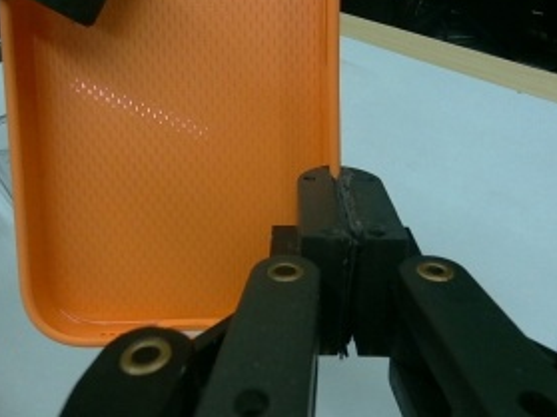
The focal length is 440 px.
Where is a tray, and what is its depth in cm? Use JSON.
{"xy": [170, 102], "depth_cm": 10.8}
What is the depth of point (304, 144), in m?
0.113
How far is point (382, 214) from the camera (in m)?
0.083
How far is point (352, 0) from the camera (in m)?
1.553
